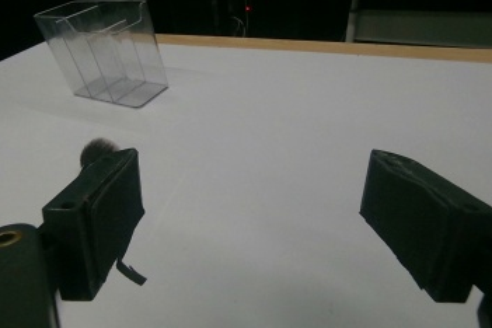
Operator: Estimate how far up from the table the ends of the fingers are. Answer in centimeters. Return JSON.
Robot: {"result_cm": 9}
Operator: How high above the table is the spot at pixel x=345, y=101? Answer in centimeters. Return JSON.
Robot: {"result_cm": 0}
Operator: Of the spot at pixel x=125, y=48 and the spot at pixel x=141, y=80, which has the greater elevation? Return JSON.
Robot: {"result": "spot at pixel x=125, y=48"}
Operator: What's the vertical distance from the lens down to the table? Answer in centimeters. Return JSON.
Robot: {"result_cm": 16}
